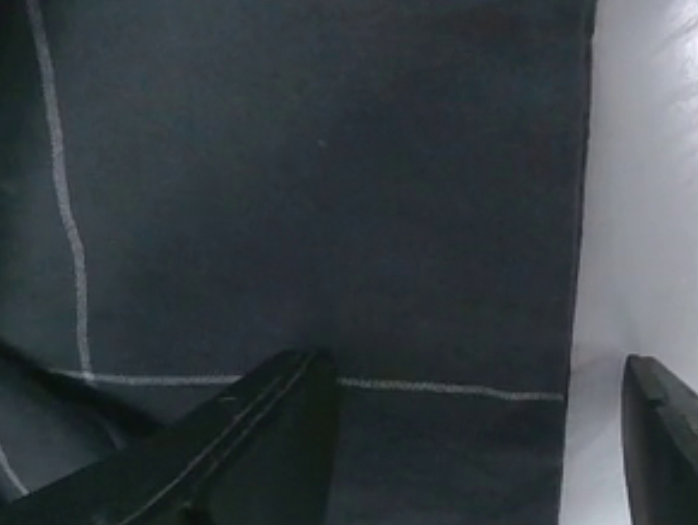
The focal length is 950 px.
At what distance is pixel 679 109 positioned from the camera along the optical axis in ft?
0.41

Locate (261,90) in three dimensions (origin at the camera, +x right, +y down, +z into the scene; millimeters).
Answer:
(-12, -24, 133)

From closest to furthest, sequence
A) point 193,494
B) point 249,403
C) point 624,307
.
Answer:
point 193,494, point 249,403, point 624,307

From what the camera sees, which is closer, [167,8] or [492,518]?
[167,8]

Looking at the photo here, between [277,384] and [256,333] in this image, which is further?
[256,333]

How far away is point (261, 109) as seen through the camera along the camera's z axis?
5.29 inches

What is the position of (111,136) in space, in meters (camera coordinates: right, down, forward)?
(-0.033, -0.018, 0.140)

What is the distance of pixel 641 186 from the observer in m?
0.13

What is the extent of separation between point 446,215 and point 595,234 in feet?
0.07

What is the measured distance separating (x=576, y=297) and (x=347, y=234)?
3.6 centimetres

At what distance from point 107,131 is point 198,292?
0.03m

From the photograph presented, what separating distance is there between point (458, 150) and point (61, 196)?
5.9 cm

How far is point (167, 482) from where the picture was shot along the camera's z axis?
0.305 ft

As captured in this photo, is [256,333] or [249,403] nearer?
[249,403]

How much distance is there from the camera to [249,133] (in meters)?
0.14

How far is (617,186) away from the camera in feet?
0.44

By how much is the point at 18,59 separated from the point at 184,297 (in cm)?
4.1

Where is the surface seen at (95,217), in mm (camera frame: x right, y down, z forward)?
(-37, -7, 146)

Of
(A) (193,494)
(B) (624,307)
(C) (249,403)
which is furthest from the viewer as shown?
(B) (624,307)

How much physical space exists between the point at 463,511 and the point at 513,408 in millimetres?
22

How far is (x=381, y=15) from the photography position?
12.6 cm

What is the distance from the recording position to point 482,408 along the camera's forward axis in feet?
0.49

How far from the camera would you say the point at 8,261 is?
0.15 metres
